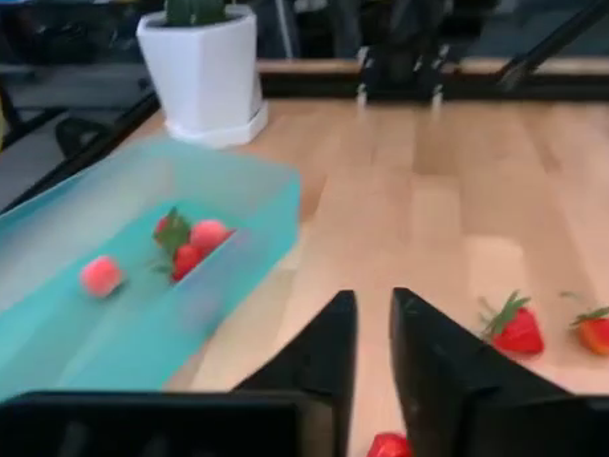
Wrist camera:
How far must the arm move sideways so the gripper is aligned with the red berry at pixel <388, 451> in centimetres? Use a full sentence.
The off-center distance of the red berry at pixel <388, 451> from the gripper centerline is 1.7 cm right.
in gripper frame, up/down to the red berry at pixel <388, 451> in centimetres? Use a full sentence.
The end-effector-frame vertical offset from the gripper line to the red berry at pixel <388, 451> comes out to 12.4 cm down.
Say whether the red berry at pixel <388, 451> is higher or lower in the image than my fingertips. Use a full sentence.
The red berry at pixel <388, 451> is lower in the image.
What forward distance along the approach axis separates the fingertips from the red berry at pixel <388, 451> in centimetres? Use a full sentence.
The red berry at pixel <388, 451> lies ahead of the gripper tips, along the gripper axis, by 7.4 cm.
